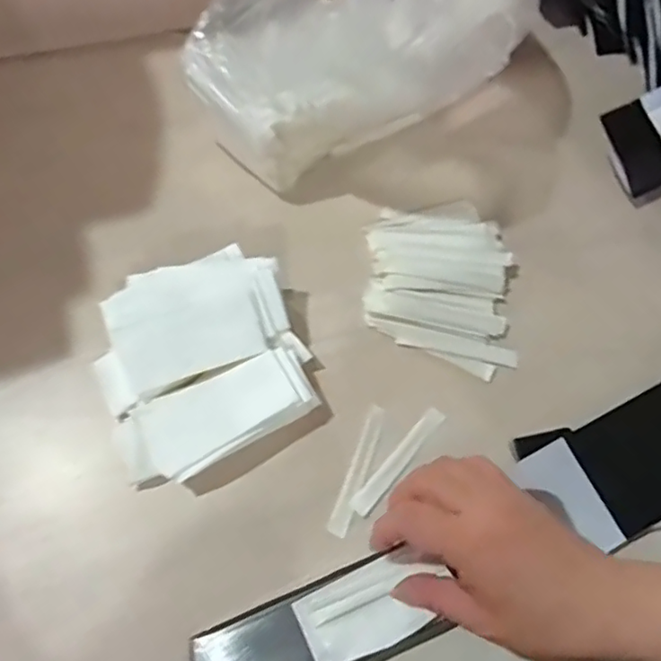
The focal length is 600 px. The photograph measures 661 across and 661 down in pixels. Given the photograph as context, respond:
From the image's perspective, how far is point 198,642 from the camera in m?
0.369

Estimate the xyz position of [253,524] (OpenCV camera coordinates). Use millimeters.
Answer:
(-52, 132, 406)

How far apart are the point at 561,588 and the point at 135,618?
10.12 inches

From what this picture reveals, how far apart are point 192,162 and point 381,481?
1.000 feet

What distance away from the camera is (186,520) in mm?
402

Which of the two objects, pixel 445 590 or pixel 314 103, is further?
pixel 314 103

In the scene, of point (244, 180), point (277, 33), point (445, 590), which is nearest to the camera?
point (445, 590)

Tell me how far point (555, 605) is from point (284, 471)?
7.56 inches

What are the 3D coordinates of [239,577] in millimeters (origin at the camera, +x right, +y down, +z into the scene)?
(-60, 162, 393)

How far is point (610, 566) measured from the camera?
30.0 centimetres

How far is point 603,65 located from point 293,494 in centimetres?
49.4

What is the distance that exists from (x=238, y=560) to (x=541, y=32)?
0.538 meters

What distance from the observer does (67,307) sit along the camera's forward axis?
458mm

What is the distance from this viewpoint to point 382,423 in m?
0.417

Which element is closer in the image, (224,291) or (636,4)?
(224,291)

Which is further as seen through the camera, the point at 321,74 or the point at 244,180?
the point at 244,180

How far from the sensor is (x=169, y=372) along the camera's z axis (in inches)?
16.21

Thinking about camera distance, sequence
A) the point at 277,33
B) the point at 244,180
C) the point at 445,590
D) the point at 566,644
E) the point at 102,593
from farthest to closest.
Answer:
the point at 244,180 → the point at 277,33 → the point at 102,593 → the point at 445,590 → the point at 566,644

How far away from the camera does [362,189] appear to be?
1.700 ft

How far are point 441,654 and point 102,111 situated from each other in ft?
1.672

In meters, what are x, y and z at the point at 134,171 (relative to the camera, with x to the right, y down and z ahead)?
(-0.168, -0.136, 0.510)

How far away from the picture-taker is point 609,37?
0.564 metres

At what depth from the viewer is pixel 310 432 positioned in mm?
417
